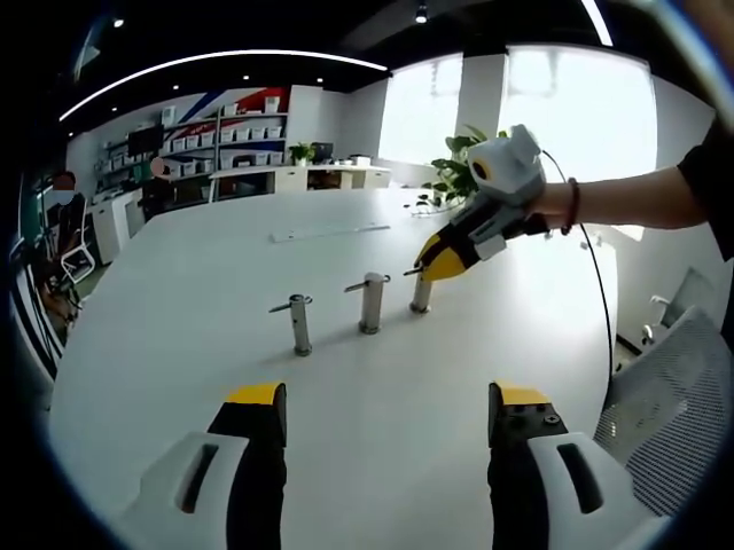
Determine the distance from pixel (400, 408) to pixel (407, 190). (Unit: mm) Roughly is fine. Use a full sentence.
The segment joining pixel (400, 408) and pixel (407, 190) has a length of 1295 mm.
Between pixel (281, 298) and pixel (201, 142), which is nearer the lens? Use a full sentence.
Of pixel (281, 298) and pixel (201, 142), the one nearer the lens is pixel (281, 298).
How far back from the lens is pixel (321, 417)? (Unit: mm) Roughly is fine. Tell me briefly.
Pixel (321, 417) appears at a camera distance of 163 mm.
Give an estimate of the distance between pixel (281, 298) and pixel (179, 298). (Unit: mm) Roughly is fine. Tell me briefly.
The distance separating pixel (281, 298) and pixel (179, 298) is roughly 163 mm.
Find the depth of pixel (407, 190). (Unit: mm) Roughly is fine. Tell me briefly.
The image puts pixel (407, 190) at a depth of 1316 mm.
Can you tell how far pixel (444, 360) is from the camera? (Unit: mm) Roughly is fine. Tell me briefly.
Along the camera's viewing axis, pixel (444, 360) is 234 mm out.
